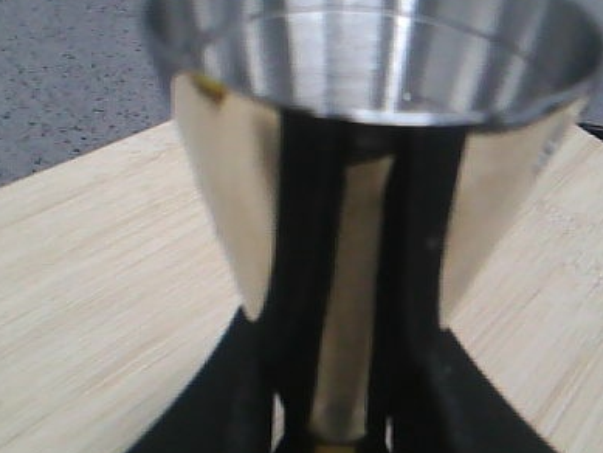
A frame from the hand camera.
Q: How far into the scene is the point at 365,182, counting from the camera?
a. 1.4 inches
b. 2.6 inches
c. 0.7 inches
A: b.
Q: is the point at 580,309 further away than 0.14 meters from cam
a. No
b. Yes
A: b.
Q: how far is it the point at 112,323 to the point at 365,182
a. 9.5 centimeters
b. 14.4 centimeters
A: b.
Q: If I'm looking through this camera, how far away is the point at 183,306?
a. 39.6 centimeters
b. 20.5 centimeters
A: b.
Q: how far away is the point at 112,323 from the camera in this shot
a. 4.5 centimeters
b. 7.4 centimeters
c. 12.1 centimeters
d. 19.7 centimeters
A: d.
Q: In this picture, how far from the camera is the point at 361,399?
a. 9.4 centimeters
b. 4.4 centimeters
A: a.
